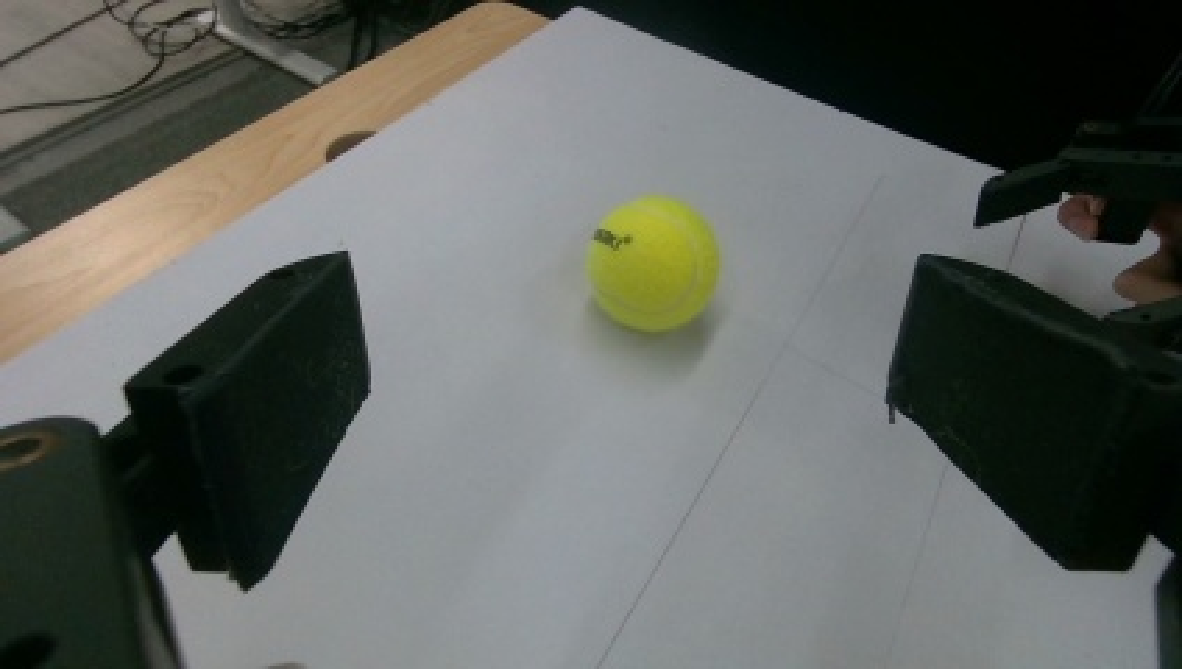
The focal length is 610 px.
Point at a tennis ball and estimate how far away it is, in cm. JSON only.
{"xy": [653, 263], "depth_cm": 27.7}
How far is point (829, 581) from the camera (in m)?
0.249
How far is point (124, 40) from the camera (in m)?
1.684
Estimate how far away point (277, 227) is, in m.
0.346
